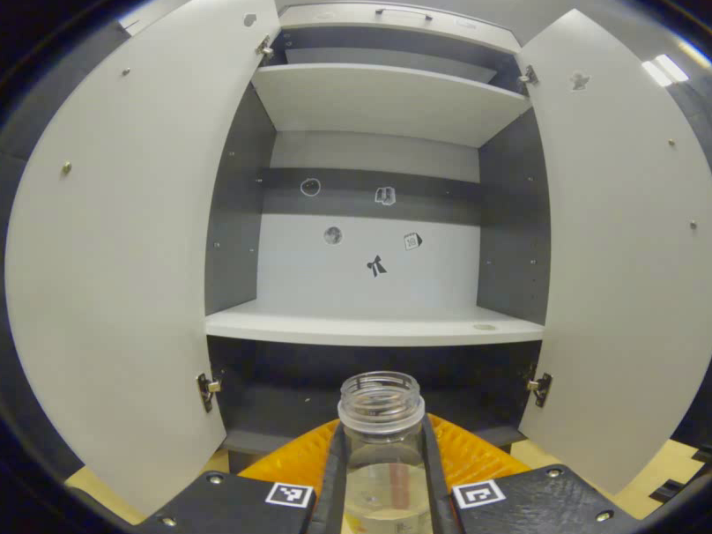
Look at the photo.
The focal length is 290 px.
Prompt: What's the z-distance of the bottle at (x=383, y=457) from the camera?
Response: 10 cm

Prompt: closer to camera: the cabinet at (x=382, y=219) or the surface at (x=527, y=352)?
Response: the surface at (x=527, y=352)

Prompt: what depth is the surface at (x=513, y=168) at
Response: 48 cm

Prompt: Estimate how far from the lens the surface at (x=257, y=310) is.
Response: 47 cm

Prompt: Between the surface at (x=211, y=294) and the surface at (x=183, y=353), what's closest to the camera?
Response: the surface at (x=183, y=353)

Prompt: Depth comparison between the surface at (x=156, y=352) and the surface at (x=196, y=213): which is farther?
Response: the surface at (x=196, y=213)

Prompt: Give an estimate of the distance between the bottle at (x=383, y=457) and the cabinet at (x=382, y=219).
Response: 58 cm

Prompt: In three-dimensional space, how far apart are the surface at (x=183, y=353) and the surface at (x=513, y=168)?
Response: 65 cm

